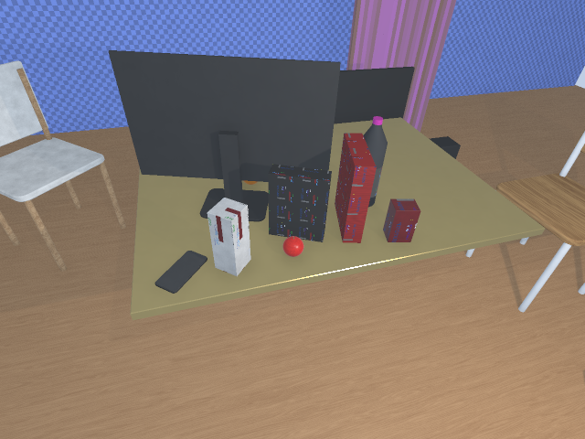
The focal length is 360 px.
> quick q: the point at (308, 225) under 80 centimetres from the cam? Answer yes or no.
no
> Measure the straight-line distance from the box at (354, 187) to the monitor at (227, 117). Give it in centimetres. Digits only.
42.1
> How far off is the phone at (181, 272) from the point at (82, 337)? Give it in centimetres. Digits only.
85.7
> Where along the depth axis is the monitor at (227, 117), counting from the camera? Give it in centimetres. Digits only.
103.8
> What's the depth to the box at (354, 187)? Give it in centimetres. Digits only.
97.6
